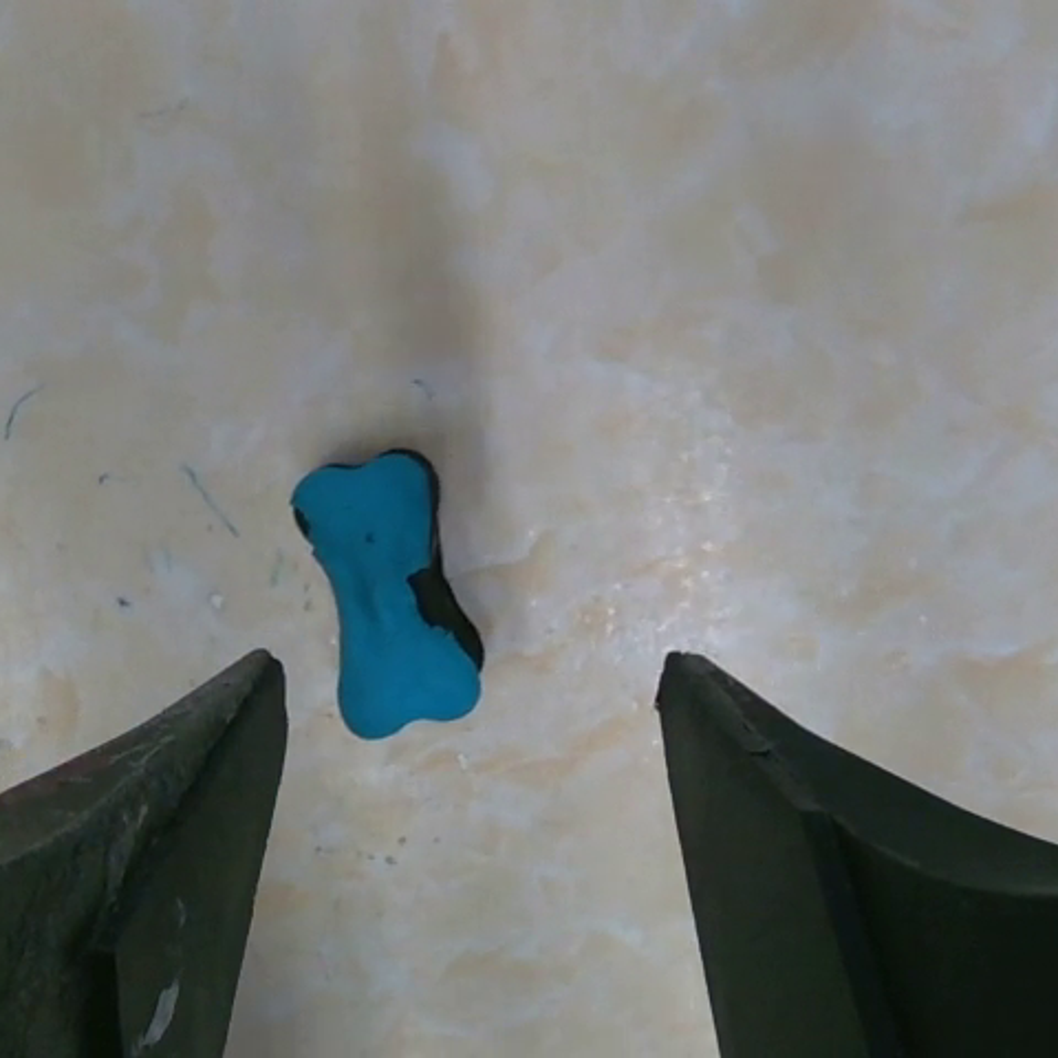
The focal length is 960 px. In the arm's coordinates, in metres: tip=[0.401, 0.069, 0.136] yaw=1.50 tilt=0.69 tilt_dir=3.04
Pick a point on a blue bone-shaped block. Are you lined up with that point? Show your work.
Blue bone-shaped block: at (386, 589)
Where the gripper would land, going straight down: (476, 534)
Gap right in the image ≈ -0.022 m
Gap up in the image ≈ -0.010 m
Image right, in the arm's axes = (cos(yaw), sin(yaw)) = (cos(1.50), sin(1.50)) = (0.071, 0.997)
Image up, in the arm's axes = (-sin(yaw), cos(yaw)) = (-0.997, 0.071)
Move = gap right × image right + gap up × image up = -0.022 × (0.071, 0.997) + (-0.010) × (-0.997, 0.071) = (0.008, -0.023) m
Goal = tip + move = (0.401, 0.069) + (0.008, -0.023) = (0.409, 0.046) m
Distance to move = √(0.008² + (-0.023)²) = 0.024 m
Lined up (within 0.02 m)? 0.024 ≥ 0.02, so no
